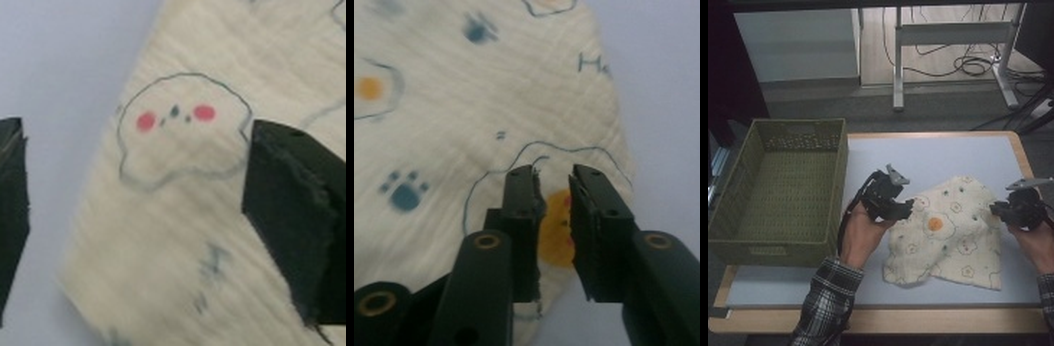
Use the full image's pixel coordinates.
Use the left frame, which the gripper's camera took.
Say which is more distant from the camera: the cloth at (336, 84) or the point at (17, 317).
cloth at (336, 84)
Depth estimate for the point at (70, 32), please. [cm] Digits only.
25.8
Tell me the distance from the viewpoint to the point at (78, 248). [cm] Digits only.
20.2
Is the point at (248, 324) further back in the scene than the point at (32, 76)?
no
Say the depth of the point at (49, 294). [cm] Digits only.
19.5
